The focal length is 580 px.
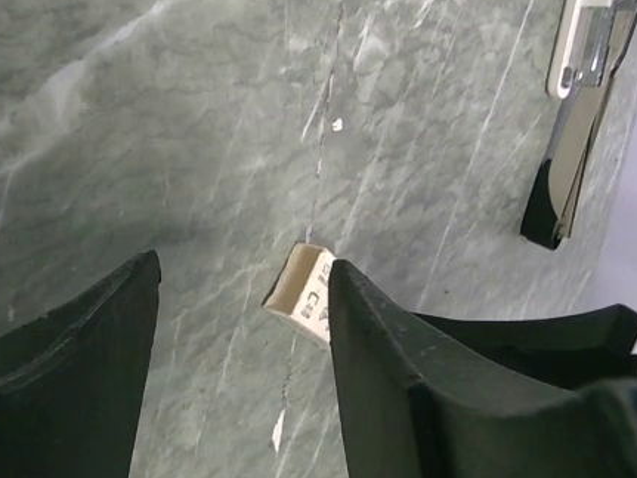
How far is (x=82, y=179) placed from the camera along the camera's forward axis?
152mm

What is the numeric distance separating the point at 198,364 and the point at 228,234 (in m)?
0.050

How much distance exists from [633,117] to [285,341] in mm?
594

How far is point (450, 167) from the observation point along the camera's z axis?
0.332 meters

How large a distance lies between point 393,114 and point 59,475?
221mm

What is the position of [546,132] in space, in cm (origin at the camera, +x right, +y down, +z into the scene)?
(17.1, -8.1, 44.8)

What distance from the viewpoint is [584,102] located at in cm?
44.4

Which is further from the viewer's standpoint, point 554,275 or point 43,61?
point 554,275

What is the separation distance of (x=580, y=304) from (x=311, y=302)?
1.910ft

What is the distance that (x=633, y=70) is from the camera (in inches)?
24.29

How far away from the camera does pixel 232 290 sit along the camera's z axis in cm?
21.5

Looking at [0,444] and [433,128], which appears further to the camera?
[433,128]

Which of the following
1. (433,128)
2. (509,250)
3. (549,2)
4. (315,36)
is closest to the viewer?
(315,36)

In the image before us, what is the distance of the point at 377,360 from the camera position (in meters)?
0.088

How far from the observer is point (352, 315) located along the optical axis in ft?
0.359

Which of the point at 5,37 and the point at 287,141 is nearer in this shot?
the point at 5,37

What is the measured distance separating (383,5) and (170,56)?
0.112 metres

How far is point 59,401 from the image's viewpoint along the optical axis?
79mm

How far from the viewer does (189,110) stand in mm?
174

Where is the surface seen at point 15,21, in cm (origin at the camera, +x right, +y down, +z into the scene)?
(-7.1, -5.1, 12.6)

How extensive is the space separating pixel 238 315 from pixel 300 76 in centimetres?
9.3

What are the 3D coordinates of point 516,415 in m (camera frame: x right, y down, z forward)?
(0.015, 0.013, 0.046)

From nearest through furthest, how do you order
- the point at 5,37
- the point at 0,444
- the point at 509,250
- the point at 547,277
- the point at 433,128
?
the point at 0,444 → the point at 5,37 → the point at 433,128 → the point at 509,250 → the point at 547,277
